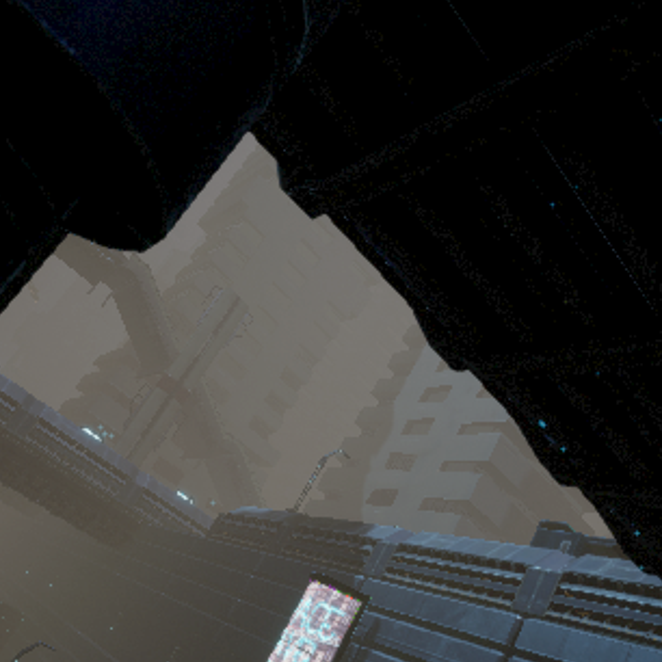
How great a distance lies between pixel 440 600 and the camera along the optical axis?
1667 cm

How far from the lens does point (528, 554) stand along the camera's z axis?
16.6 meters

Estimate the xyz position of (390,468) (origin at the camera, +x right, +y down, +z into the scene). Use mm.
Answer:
(4352, 10214, 48974)

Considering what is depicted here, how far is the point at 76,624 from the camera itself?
32.8 meters

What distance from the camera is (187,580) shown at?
89.3ft

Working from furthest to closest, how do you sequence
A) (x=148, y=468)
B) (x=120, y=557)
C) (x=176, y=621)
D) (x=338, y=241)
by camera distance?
(x=338, y=241) → (x=148, y=468) → (x=120, y=557) → (x=176, y=621)

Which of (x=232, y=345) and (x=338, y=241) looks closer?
(x=232, y=345)

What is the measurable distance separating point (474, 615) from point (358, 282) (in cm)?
6273

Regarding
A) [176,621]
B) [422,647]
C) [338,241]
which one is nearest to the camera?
[422,647]

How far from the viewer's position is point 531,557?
53.9 ft

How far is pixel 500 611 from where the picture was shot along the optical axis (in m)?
15.2

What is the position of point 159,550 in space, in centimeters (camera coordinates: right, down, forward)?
(-795, 1033, 3122)

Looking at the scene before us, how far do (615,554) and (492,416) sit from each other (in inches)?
1039

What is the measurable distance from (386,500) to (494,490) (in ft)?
27.3

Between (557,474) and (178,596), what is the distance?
25392mm

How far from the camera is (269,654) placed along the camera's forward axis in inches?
790

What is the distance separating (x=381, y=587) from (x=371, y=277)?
6157 centimetres

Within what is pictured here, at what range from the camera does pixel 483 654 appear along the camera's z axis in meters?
14.6

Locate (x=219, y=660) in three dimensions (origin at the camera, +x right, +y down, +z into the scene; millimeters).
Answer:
(-3797, 11257, 22087)

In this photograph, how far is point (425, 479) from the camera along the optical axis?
44.8 meters

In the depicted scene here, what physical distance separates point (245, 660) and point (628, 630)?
1269cm

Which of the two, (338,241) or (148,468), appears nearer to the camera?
(148,468)
